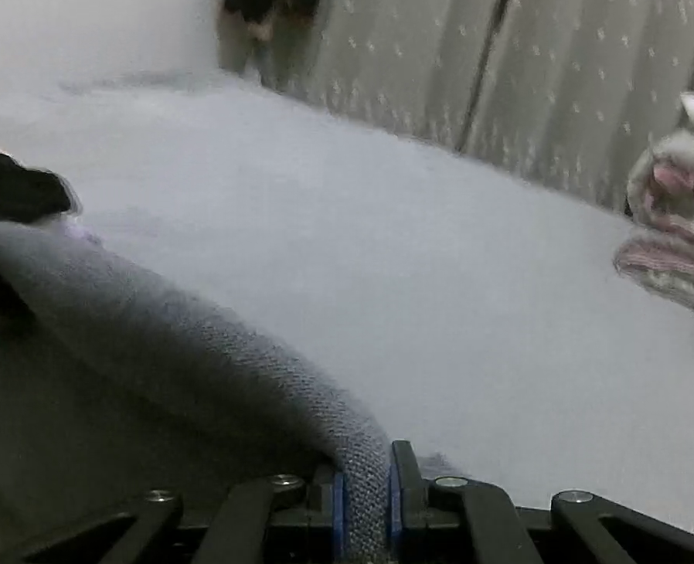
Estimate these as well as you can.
> What's the z-distance of the spot at (248, 0) from the camera, in centimetres? Roughly is fine.
262
> How far from the camera would you say the spot at (598, 537) is, in centimetres? Roughly is fine.
7
> Does the camera see the spot at (106, 107) from a shorter distance than the spot at (546, 31)? Answer yes or no.
yes
> Tell me how far it is between the spot at (140, 400) and the spot at (118, 35). (Unit: centimetres) Roughly is fine.
249
> Check whether the distance from the camera to the spot at (362, 493) is below 8 centimeters. Answer yes or no.
no
> How far from the spot at (598, 537) is the spot at (362, 493), in centimetres? Roughly is fine.
5
> Say the depth of the spot at (118, 35). (Unit: centimetres) Roughly is fine.
220
> camera to the spot at (140, 400) distance pls
(Unit: centimetres) Roughly is fine.
17
